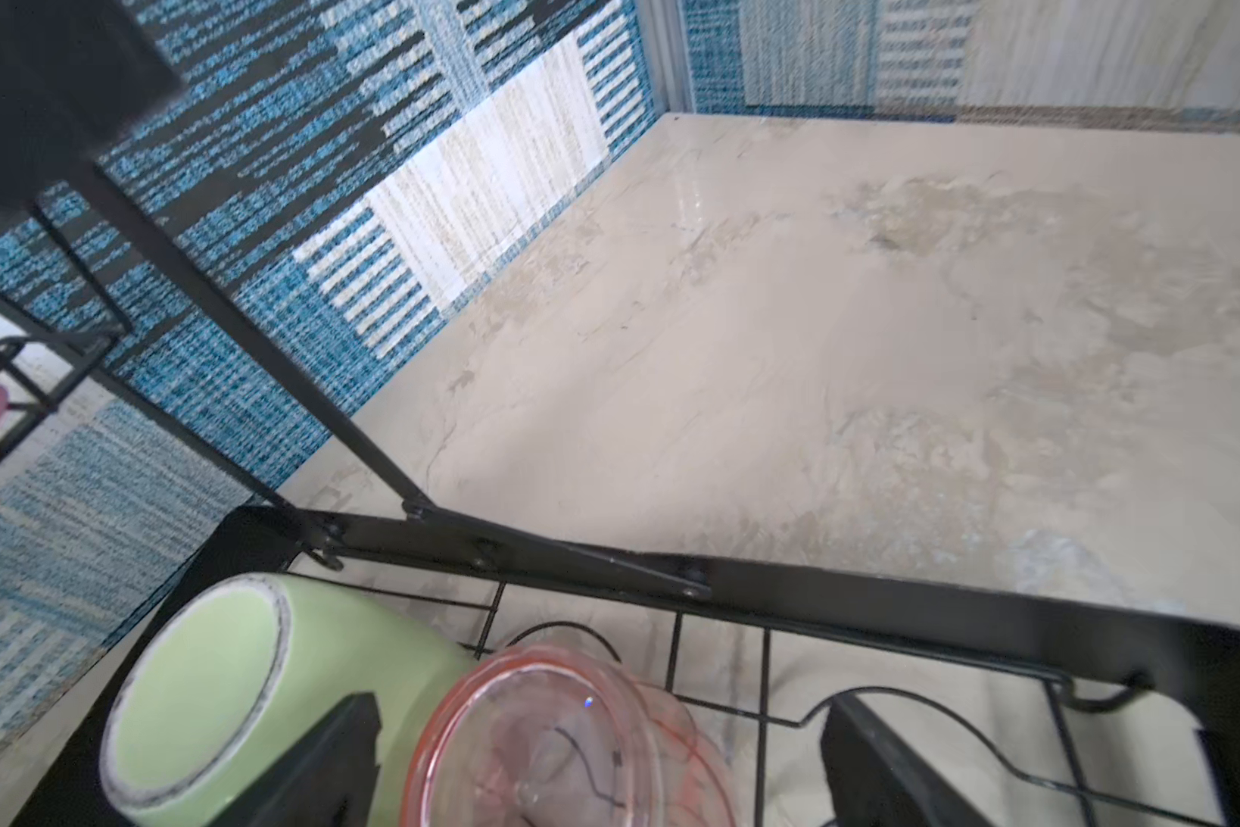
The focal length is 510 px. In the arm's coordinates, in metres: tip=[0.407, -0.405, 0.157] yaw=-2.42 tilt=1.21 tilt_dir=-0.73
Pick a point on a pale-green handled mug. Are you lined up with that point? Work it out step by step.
Pale-green handled mug: at (275, 644)
Spot straight below the gripper: (643, 757)
Gap right in the image ~ -0.097 m
Gap up in the image ~ 0.027 m
Image right, in the arm's axes = (cos(yaw), sin(yaw)) = (cos(-2.42), sin(-2.42)) = (-0.751, -0.661)
Image up, in the arm's axes = (-sin(yaw), cos(yaw)) = (0.661, -0.751)
Move = gap right * image right + gap up * image up = -0.097 * (-0.751, -0.661) + 0.027 * (0.661, -0.751) = (0.091, 0.044) m
New position = tip + move = (0.407, -0.405) + (0.091, 0.044) = (0.498, -0.361) m
Distance to move = sqrt(0.091**2 + 0.044**2) = 0.101 m
Lined up (within 0.02 m)? 0.101 >= 0.02, so no
